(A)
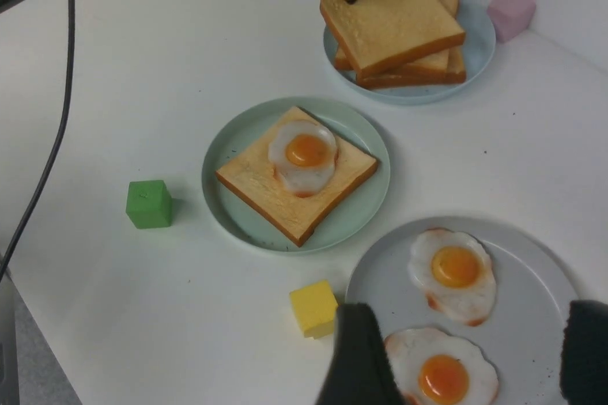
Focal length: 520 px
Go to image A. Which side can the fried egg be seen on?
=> right
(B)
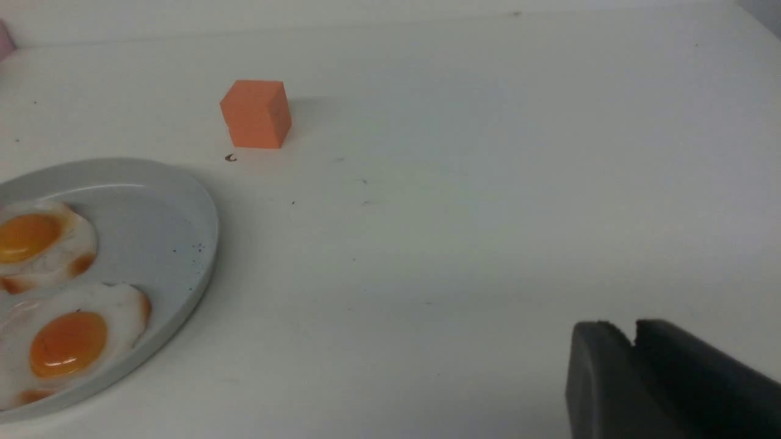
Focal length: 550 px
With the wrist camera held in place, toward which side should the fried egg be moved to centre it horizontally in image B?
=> right
